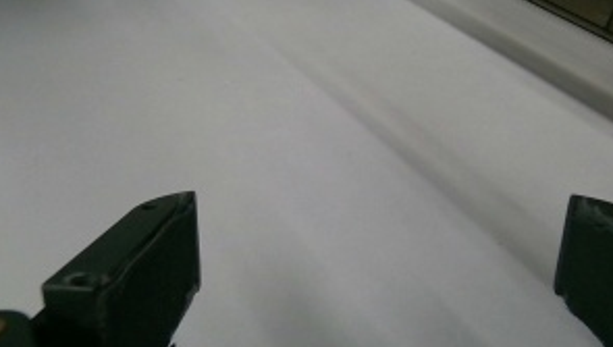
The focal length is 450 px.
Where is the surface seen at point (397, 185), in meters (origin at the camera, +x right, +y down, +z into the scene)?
(0.033, 0.004, 0.160)

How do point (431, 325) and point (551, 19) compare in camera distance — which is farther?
point (551, 19)

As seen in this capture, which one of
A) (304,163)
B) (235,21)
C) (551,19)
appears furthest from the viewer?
(235,21)

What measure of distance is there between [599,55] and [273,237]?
0.153m

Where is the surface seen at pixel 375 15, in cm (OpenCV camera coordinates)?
(3.4, -7.7, 22.0)

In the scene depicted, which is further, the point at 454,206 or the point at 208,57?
the point at 208,57

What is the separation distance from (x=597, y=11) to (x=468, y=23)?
52 mm

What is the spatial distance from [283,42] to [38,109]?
0.392 ft

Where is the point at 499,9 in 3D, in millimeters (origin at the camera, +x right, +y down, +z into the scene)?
(91, -77, 208)

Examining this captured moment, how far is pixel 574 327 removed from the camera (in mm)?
122

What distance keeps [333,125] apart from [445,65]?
57 millimetres

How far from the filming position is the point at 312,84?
0.650 feet

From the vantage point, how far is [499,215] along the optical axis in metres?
0.146

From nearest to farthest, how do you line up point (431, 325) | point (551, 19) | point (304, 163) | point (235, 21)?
point (431, 325), point (304, 163), point (551, 19), point (235, 21)

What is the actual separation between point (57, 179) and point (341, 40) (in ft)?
0.450

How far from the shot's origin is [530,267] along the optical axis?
134 mm

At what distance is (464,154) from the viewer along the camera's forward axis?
0.535 feet

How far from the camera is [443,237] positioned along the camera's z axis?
0.475ft

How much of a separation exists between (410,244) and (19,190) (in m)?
0.157

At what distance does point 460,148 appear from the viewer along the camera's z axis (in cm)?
16.5

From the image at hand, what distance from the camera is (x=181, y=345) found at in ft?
0.455

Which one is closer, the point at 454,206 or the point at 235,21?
the point at 454,206

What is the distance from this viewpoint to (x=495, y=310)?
5.05 inches
